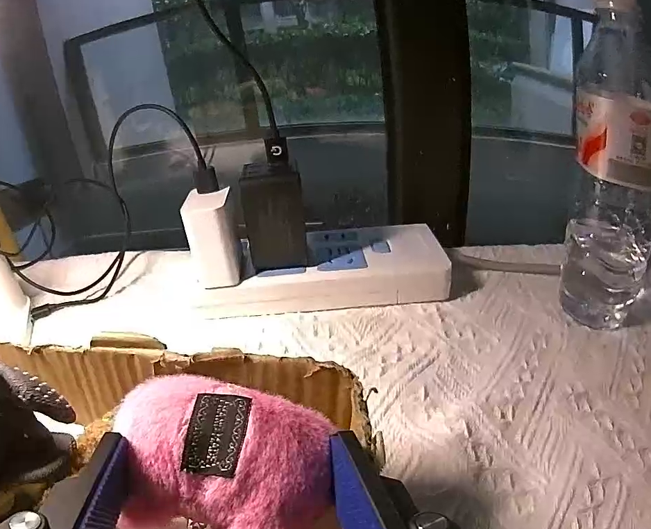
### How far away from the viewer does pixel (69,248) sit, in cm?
around 40.5 cm

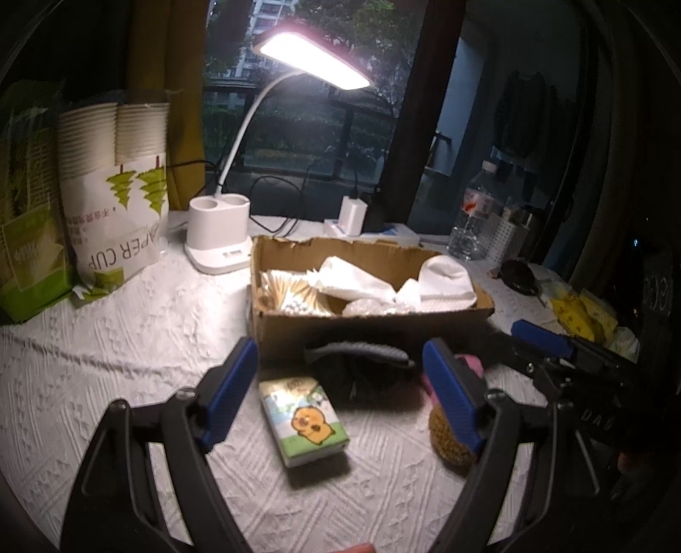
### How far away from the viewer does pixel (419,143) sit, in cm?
around 51.9 cm

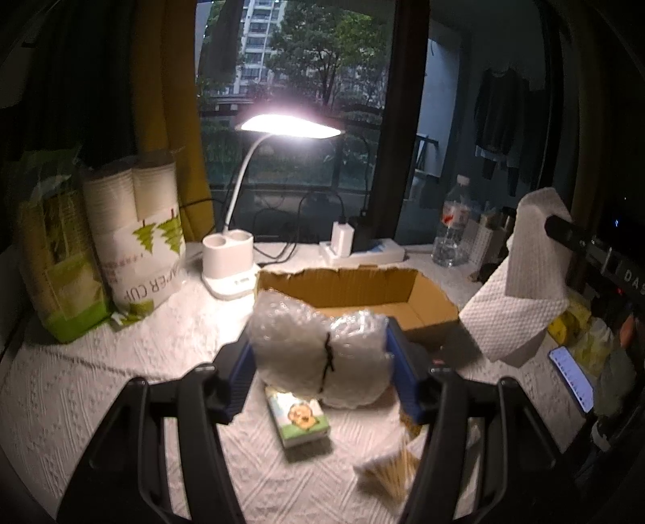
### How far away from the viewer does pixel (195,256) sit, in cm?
around 45.4 cm

